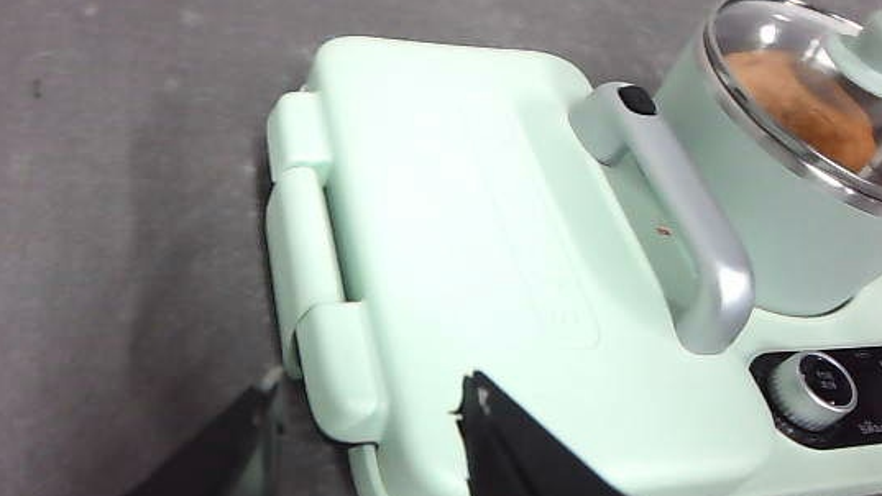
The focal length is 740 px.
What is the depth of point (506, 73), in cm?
41.4
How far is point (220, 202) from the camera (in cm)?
41.7
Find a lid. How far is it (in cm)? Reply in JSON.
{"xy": [805, 71], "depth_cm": 40.0}
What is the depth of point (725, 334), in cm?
31.1
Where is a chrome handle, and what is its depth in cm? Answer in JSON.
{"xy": [615, 120], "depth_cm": 36.3}
